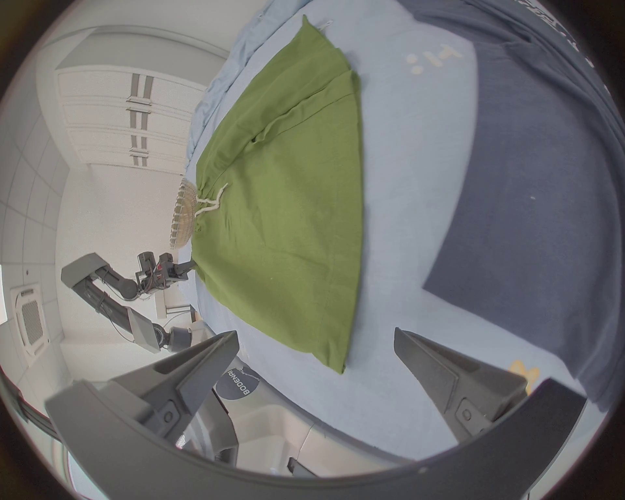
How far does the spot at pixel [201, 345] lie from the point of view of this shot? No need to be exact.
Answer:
7cm
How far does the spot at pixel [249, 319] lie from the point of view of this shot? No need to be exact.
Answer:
19cm
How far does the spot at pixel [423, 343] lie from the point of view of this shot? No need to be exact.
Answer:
6cm
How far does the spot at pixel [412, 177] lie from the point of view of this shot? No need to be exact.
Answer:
10cm
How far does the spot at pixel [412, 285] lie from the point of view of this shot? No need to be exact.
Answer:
10cm
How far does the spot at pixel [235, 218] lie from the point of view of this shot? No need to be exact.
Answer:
26cm
